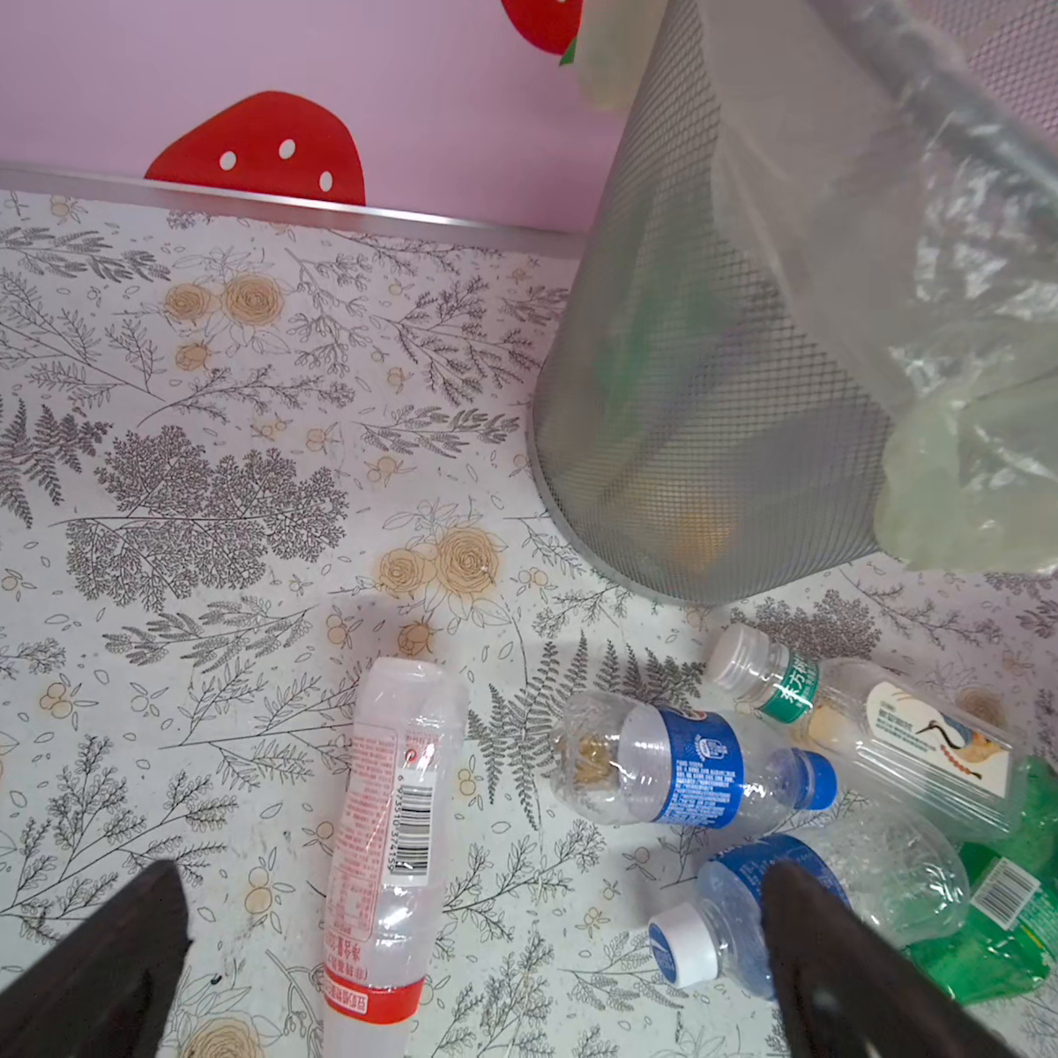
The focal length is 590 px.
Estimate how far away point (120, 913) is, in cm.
8.0
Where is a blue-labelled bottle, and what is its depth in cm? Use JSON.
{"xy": [647, 765], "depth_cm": 29.0}
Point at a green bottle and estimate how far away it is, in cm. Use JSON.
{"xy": [1041, 872], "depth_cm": 31.2}
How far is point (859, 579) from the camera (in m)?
0.42
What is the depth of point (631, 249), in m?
0.23
